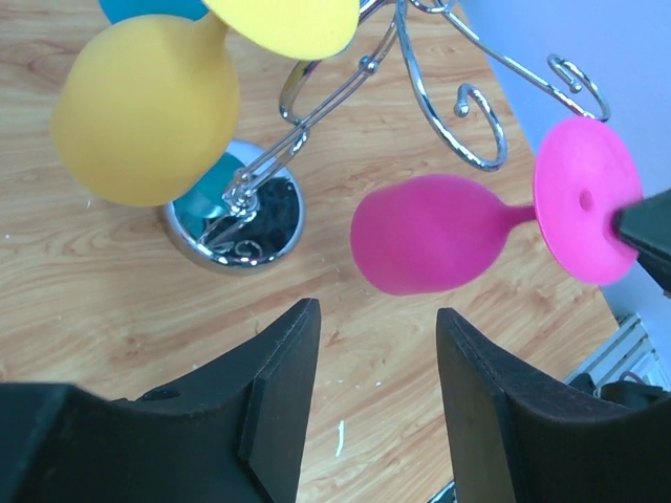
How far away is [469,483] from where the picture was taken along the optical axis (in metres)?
0.09

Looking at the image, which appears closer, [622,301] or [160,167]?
[160,167]

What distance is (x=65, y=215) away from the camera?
0.41 metres

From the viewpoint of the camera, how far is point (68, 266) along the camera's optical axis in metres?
0.40

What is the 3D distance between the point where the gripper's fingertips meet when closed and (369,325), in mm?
371

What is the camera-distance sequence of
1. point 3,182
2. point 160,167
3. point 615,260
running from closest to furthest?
point 615,260
point 160,167
point 3,182

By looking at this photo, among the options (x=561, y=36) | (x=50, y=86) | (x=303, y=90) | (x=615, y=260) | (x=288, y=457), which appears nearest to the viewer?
(x=288, y=457)

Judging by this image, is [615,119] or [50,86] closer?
[50,86]

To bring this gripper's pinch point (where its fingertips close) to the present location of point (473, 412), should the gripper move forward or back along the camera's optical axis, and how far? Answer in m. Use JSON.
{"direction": "back", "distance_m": 0.062}

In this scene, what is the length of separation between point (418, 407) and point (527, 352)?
206mm

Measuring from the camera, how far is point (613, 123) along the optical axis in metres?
0.71

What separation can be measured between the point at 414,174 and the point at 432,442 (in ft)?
1.13

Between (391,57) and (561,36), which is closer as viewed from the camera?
(391,57)

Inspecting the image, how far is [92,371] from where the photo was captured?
38.4 cm

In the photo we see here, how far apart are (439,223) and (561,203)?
0.10 meters

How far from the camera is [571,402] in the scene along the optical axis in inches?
2.64

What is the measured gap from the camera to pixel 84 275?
40.5 cm

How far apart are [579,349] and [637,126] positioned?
14.59 inches

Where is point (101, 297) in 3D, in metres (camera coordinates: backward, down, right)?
(-0.404, 0.039, -0.199)

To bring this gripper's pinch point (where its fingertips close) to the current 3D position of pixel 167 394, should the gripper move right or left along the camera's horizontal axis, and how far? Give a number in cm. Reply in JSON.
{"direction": "left", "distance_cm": 4.1}

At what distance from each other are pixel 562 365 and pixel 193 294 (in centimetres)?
52.4

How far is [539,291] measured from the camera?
662mm

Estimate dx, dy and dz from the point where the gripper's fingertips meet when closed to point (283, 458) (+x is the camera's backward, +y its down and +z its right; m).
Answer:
(0.050, 0.025, -0.025)

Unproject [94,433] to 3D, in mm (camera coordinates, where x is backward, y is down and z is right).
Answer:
(-41, 16, -21)

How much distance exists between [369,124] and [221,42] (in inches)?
16.76

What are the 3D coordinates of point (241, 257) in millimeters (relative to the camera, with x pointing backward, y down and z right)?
(-453, 6, -90)

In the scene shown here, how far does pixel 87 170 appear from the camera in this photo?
0.806ft
